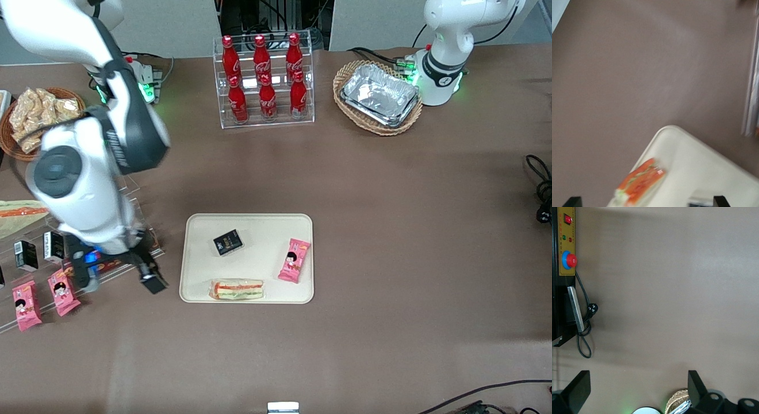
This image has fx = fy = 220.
Prompt: Say the depth of the sandwich at pixel [640, 186]. (in m)
Response: 0.398 m.

Prompt: By how much should the gripper move forward to bring its tips level with the tray at pixel [708, 167] in m?
Response: 0.295 m.

Prompt: Does the extended centerline of the gripper come within 0.046 m of the sandwich at pixel [640, 186]? Yes or no?
Response: No.

Prompt: Which way must you shift to be aligned with the tray at pixel [708, 167]: left or right?
Response: Right.

